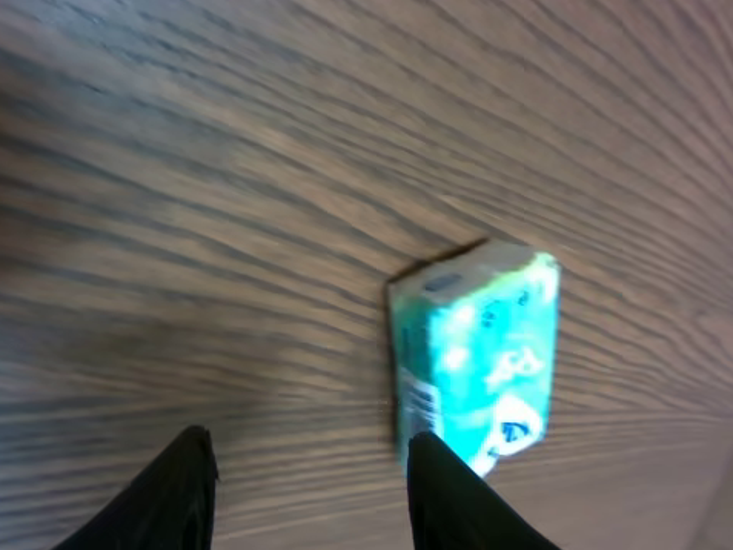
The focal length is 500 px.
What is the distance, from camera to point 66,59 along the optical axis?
8.8cm

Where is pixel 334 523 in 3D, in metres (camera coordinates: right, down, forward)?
(-0.012, 0.088, 0.176)

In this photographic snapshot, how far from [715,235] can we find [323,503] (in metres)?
0.280

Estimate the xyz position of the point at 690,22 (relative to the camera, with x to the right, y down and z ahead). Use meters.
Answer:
(0.136, -0.106, 0.220)

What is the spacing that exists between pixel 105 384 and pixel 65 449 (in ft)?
0.057

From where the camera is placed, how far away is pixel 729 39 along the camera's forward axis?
0.806 feet

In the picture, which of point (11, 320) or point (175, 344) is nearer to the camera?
point (11, 320)

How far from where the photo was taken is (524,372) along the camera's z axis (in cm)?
16.7

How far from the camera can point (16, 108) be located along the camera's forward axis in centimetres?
8.5

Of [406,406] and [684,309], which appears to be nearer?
[406,406]

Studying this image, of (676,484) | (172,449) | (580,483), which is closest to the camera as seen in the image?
(172,449)

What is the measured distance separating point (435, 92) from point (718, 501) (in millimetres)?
555

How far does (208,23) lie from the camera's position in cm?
10.2

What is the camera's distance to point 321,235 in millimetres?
136

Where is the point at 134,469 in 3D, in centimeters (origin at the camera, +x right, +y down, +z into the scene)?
(-5.9, 4.9, 12.1)

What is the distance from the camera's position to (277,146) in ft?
0.393

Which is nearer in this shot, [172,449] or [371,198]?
[172,449]

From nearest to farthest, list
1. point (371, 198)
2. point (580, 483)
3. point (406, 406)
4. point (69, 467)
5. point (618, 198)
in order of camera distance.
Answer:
point (69, 467), point (371, 198), point (406, 406), point (618, 198), point (580, 483)

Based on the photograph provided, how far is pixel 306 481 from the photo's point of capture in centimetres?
16.1

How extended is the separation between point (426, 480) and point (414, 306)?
7.2 centimetres

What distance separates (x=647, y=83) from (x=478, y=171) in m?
0.103

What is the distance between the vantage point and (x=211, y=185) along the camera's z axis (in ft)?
0.368

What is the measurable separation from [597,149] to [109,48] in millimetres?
181
